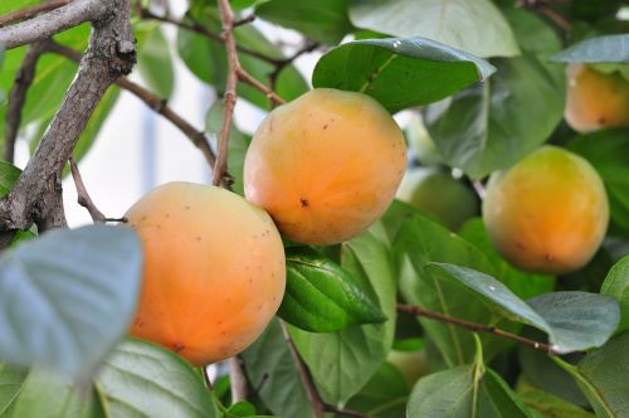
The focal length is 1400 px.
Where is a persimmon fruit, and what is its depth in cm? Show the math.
Position in the image: (205, 271)
Endpoints: (193, 184), (219, 359)
Span in the image = sqrt((219 - 193)^2 + (359 - 184)^2) = 177 px
True span: about 6.8 cm
Depth = focal length * true span / span in the image = 1400 * 6.8 / 177 = 53.8 cm
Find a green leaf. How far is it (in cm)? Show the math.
Position in the image: (545, 309)
Endpoints: (427, 268), (613, 331)
Span in the image = sqrt((613 - 427)^2 + (331 - 268)^2) = 196 px
True span: about 8.1 cm
Depth = focal length * true span / span in the image = 1400 * 8.1 / 196 = 57.9 cm
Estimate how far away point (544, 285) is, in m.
0.833
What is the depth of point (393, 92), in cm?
63.8
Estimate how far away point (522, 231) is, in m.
0.778
